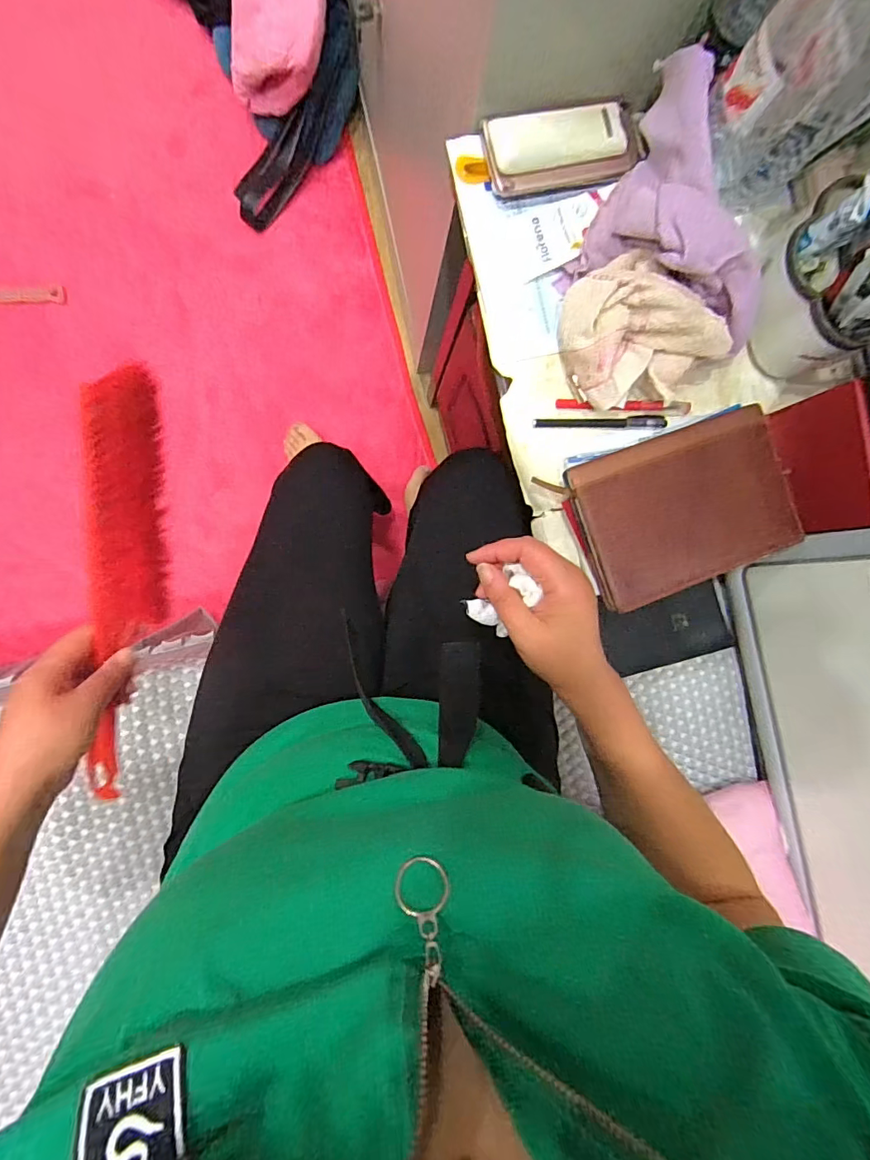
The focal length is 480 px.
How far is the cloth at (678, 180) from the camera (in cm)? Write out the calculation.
Edge pixels: (690, 46), (582, 276)
Real span across the line of sight ≈ 23.4 cm
Apparent span = √((690 - 582)² + (276 - 46)²) = 254 px
Distance from the camera = focal length · real span / apparent span = 480 · 23.4 / 254 = 44.2 cm
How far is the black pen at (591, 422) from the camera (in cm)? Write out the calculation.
Edge pixels: (534, 421), (666, 421)
Real span across the line of sight ≈ 13.5 cm
Apparent span = 666 - 534 = 132 px
Distance from the camera = focal length · real span / apparent span = 480 · 13.5 / 132 = 49.1 cm
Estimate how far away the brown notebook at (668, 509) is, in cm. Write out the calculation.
Edge pixels: (582, 546), (783, 474)
Real span across the line of sight ≈ 20.9 cm
Apparent span = √((783 - 582)² + (546 - 474)²) = 214 px
Distance from the camera = focal length · real span / apparent span = 480 · 20.9 / 214 = 46.9 cm
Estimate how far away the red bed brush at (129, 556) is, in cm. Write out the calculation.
Edge pixels: (110, 374), (118, 795)
Real span across the line of sight ≈ 35.1 cm
Apparent span = √((118 - 110)² + (795 - 374)²) = 421 px
Distance from the camera = focal length · real span / apparent span = 480 · 35.1 / 421 = 40.0 cm
